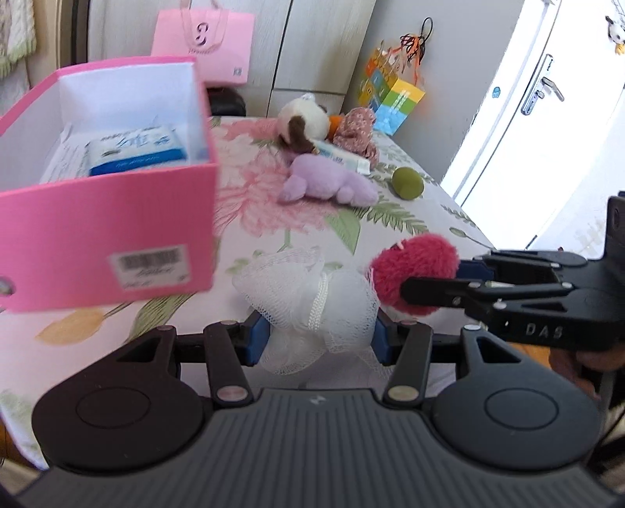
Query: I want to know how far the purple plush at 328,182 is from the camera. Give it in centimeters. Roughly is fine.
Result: 30 cm.
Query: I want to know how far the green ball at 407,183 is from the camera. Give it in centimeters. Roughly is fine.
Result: 36 cm.
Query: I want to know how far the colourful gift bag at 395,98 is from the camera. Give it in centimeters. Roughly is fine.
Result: 78 cm.
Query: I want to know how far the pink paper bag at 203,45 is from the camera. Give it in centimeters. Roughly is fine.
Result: 69 cm.
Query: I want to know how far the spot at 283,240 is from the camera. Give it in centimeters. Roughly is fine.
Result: 27 cm.
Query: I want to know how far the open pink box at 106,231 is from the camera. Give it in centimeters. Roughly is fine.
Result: 13 cm.
